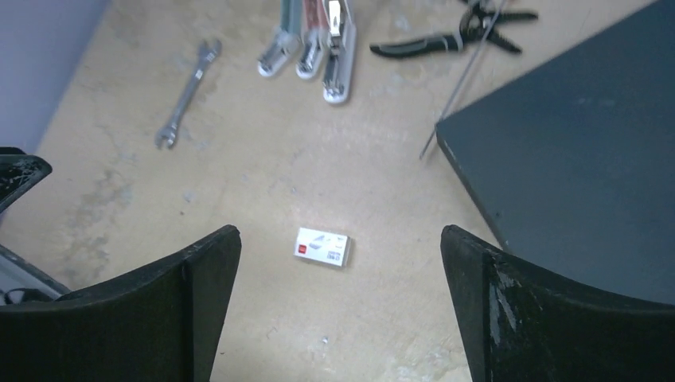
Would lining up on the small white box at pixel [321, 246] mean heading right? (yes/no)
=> No.
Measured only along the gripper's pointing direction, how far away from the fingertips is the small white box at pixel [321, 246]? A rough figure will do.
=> 10 cm.
